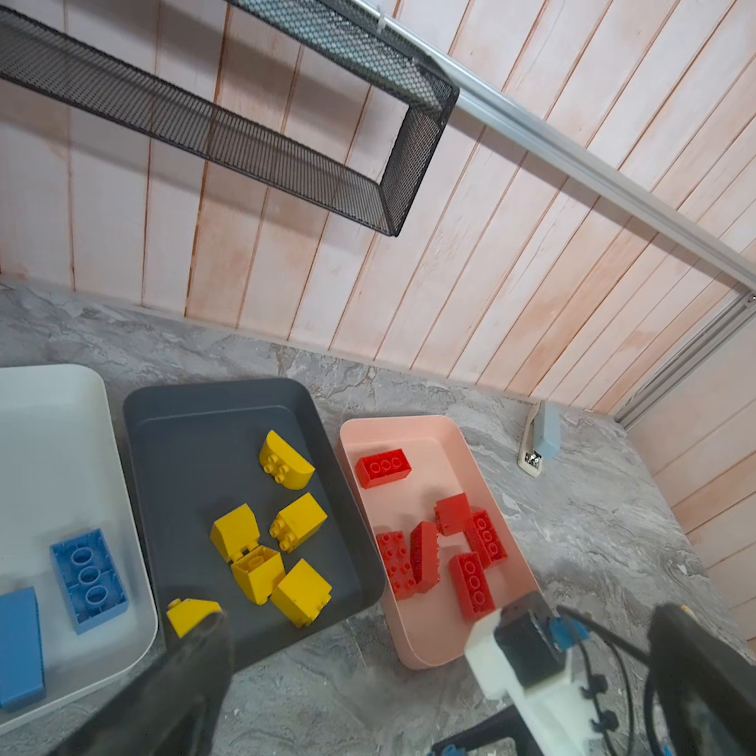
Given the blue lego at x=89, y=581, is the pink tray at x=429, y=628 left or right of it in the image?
Right.

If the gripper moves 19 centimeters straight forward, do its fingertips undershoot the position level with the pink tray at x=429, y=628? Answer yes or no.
Yes.

